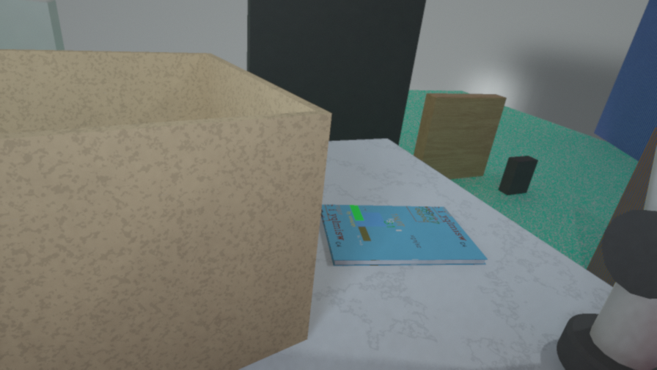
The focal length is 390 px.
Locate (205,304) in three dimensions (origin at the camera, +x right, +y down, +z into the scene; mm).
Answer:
(-89, 87, 281)

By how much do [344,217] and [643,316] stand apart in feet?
1.136

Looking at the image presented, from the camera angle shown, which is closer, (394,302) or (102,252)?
(102,252)

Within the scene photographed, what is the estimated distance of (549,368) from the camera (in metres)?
0.366

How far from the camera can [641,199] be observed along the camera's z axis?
1.682 m

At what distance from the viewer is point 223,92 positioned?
16.74 inches

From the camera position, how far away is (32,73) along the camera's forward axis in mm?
371

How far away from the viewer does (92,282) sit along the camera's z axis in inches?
8.94

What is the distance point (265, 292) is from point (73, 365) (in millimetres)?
132

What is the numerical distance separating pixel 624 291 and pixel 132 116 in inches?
20.12

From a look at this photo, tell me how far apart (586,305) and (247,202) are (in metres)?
0.426

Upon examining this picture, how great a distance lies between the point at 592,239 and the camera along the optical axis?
7.449ft

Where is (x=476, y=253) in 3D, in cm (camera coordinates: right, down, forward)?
(19.7, 9.1, 51.4)

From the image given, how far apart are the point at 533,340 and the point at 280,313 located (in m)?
0.264

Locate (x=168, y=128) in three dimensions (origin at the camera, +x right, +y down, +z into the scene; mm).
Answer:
(-89, -31, 215)

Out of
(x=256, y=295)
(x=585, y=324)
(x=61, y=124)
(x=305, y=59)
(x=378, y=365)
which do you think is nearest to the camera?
(x=256, y=295)

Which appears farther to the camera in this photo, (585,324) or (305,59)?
(305,59)

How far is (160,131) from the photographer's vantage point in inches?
8.39

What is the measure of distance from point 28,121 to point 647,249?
22.12 inches

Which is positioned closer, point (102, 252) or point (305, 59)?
point (102, 252)

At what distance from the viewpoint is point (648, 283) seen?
0.295 m

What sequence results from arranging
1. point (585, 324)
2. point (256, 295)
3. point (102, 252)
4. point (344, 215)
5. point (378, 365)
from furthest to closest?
point (344, 215) → point (585, 324) → point (378, 365) → point (256, 295) → point (102, 252)

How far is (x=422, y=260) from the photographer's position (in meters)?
0.492
